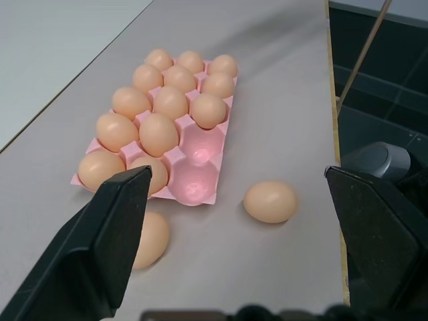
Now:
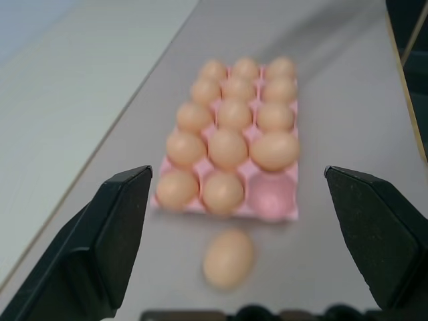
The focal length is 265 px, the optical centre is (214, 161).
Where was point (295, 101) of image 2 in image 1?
[231, 96]
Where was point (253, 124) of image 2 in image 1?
[188, 115]
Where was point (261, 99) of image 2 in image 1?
[200, 92]
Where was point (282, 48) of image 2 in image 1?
[232, 48]
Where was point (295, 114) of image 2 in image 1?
[228, 107]
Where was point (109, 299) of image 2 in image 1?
on the gripper
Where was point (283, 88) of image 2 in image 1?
[221, 83]
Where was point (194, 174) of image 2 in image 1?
[121, 157]
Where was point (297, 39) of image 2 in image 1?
[247, 41]
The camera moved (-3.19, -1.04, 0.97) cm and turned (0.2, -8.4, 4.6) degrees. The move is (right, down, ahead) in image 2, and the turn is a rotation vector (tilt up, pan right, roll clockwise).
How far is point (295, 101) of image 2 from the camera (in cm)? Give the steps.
Same point in image 1: (231, 96)
Lens distortion: small
With the camera's turn undone = (231, 96) rotated by (-0.2, 8.4, -4.6) degrees = (265, 93)
Parallax in x = 265 − 295 = -30 px
Pixels from centre = 265 − 214 = 51 px
Depth = (focal length × move right − pixels from centre × move ahead) ÷ parallax = (265 × (-3.19) − 51 × 0.97) ÷ (-30) = (-845.35 − 49.47) ÷ (-30) = -894.82 ÷ (-30) = 29.8 cm
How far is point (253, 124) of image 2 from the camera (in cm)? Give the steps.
Same point in image 1: (188, 115)
Lens distortion: small
With the camera's turn undone = (188, 115) rotated by (-0.2, 8.4, -4.6) degrees = (223, 117)
Parallax in x = 223 − 253 = -30 px
Pixels from centre = 223 − 214 = 9 px
Depth = (focal length × move right − pixels from centre × move ahead) ÷ parallax = (265 × (-3.19) − 9 × 0.97) ÷ (-30) = (-845.35 − 8.73) ÷ (-30) = -854.08 ÷ (-30) = 28.5 cm
